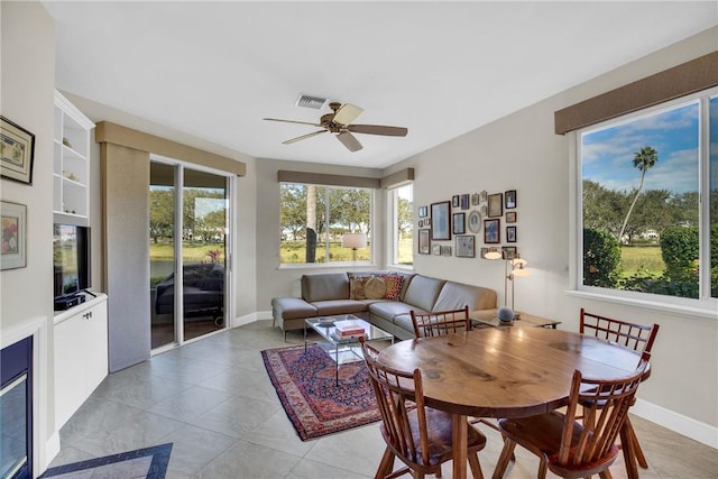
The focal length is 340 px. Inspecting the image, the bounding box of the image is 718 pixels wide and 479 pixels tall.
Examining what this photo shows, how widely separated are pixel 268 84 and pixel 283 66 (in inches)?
14.1

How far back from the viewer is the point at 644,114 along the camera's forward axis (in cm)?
255

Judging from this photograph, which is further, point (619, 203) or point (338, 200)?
point (338, 200)

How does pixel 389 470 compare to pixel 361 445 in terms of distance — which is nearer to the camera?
pixel 389 470

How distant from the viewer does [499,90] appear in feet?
9.86

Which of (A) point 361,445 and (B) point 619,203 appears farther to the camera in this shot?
(B) point 619,203

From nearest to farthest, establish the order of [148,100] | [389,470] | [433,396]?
[433,396]
[389,470]
[148,100]

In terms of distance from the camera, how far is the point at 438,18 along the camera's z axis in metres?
2.01

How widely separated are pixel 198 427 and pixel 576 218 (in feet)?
11.4

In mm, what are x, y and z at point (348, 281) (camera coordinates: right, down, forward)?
(-168, 653, 5367)

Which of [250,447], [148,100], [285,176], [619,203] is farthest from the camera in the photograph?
[285,176]

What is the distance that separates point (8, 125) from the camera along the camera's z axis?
1647mm

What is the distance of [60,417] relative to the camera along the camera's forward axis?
2.30m

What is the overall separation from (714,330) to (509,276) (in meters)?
1.45

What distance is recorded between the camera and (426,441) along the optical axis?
1.37 m

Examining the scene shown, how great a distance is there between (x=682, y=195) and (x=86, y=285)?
4.67m

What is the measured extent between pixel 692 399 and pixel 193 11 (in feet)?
13.1

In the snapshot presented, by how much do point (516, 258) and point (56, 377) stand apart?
153 inches

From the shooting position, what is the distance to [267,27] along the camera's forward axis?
2.11m

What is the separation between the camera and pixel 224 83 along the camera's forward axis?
2887mm

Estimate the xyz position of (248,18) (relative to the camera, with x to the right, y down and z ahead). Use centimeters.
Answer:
(-65, -131, 202)

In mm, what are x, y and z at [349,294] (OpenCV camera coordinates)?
(-147, 849, 5266)

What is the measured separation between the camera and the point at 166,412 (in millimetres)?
2623
